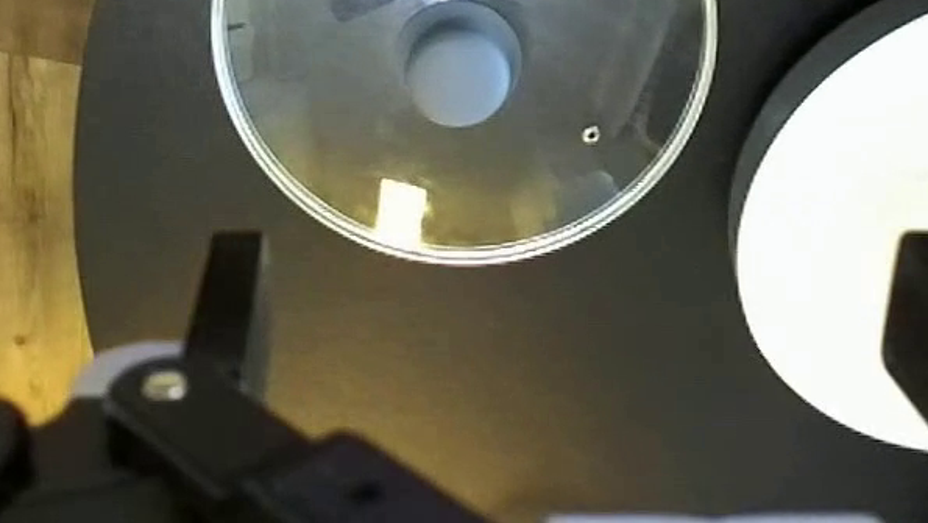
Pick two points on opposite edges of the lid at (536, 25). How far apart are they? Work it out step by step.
Actual size ~ 26.6 cm
Opposite edges: (211, 25), (715, 25)
Size in pixels = 715 - 211 = 504 px
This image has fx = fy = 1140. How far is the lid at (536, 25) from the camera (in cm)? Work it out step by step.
Depth = focal length * actual size / size in pixels = 1140 * 26.6 / 504 = 60.2 cm
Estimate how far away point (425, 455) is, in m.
0.737
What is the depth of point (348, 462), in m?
0.096
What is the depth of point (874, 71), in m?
0.529
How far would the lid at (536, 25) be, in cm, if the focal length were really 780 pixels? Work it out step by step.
Depth = focal length * actual size / size in pixels = 780 * 26.6 / 504 = 41.2 cm
